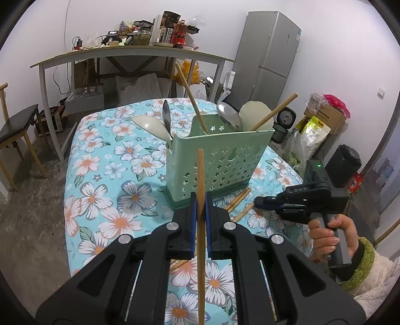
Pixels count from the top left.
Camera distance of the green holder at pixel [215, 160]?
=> around 22.1 cm
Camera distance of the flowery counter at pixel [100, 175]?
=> around 25.3 cm
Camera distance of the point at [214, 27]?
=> around 155.7 cm
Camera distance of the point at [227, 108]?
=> around 25.7 cm
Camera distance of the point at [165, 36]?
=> around 86.9 cm
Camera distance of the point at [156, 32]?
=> around 86.1 cm
